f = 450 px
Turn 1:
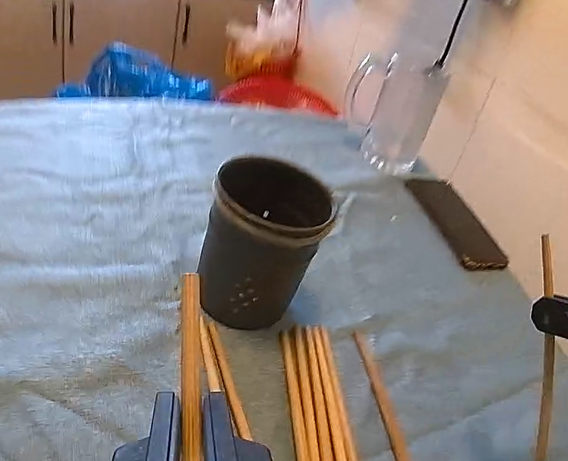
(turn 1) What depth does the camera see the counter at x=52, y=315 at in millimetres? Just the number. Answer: 277
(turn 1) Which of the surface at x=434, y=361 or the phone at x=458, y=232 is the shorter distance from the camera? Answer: surface at x=434, y=361
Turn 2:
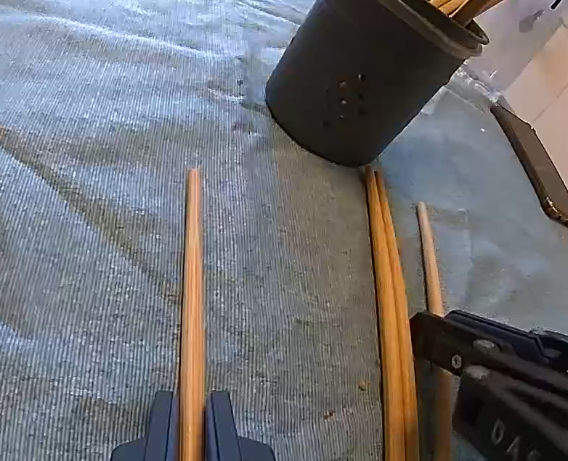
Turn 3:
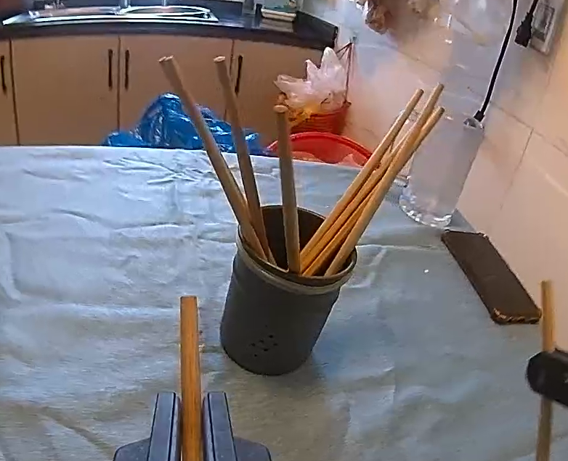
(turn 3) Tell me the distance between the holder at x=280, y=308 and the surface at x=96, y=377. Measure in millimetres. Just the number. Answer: 138
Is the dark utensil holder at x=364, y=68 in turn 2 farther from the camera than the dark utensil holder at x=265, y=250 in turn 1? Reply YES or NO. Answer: NO
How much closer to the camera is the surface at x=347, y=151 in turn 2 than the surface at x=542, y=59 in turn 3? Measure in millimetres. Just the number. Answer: 378
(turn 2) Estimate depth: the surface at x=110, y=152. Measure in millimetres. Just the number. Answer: 168
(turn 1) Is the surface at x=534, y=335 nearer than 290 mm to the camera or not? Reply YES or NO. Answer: NO
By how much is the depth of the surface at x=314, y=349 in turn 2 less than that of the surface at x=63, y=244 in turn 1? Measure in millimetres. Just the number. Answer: 174
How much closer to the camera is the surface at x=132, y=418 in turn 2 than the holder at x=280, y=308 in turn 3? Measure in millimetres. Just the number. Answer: 169
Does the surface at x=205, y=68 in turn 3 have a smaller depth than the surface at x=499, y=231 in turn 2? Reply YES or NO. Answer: NO
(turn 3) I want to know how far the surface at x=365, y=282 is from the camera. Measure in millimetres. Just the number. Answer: 448
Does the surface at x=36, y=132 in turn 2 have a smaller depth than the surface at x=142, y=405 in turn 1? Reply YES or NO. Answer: YES
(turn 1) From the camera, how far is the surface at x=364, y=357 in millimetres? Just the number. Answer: 330
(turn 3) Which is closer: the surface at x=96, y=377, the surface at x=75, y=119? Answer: surface at x=96, y=377
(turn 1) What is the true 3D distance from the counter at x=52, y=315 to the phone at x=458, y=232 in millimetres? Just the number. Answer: 444
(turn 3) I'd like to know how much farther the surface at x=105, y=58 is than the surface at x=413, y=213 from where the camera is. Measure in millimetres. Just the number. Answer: 698
